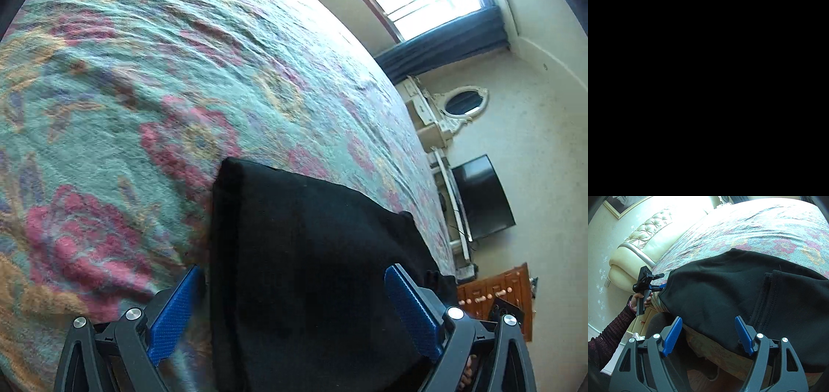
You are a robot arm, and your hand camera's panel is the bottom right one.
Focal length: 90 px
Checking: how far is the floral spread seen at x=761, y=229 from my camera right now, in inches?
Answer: The floral spread seen at x=761, y=229 sits about 11.1 inches away.
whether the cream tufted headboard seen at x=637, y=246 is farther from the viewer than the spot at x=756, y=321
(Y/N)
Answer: Y
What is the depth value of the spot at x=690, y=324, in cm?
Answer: I'd say 21.0 centimeters.
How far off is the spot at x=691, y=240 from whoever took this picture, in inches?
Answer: The depth is 25.6 inches.
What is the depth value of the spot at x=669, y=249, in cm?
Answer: About 90.1 centimeters from the camera.
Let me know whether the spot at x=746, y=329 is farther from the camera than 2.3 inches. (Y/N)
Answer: Y
